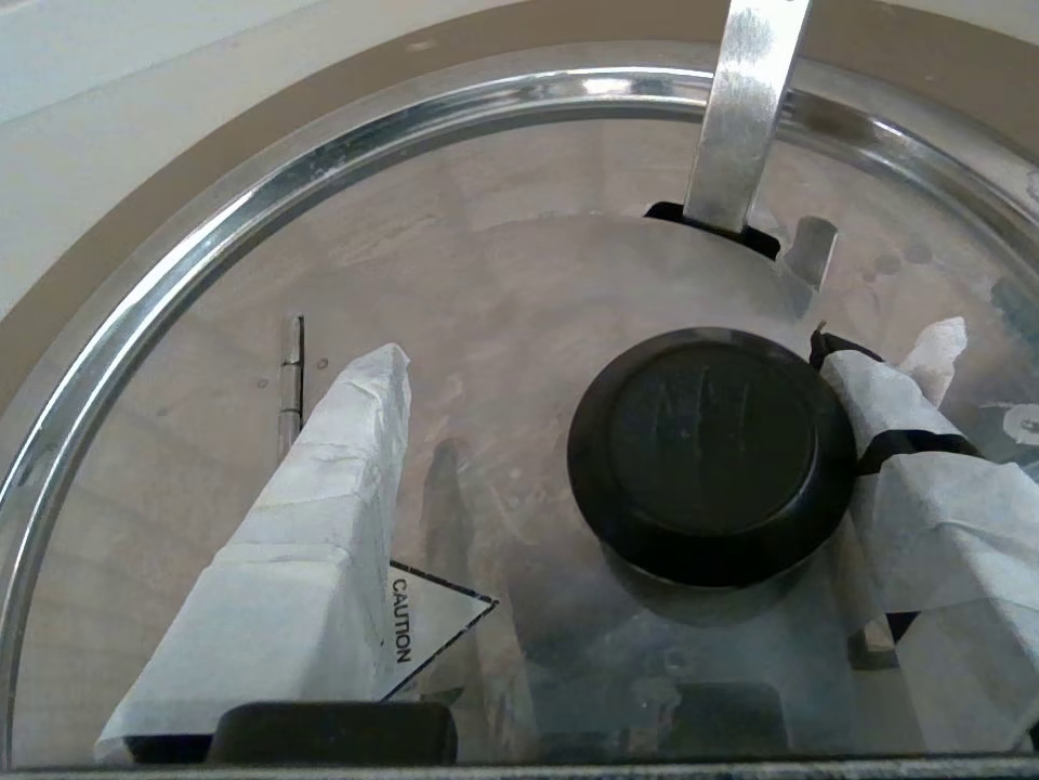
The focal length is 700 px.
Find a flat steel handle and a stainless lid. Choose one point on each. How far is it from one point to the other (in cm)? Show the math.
Flat steel handle: at (742, 120), depth ≈ 14.0 cm
Stainless lid: at (531, 324), depth ≈ 14.5 cm
Difference across the image ≈ 5.9 cm
Depth difference = 14.5 − 14.0 = 0.5 cm
Distance = √(difference across the image² + depth difference²) = √(5.9² + 0.5²) = 5.9 cm
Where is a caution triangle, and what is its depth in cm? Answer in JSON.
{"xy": [434, 622], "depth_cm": 12.3}
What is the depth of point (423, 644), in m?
0.122
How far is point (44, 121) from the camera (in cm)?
22.3
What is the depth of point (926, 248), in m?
0.146
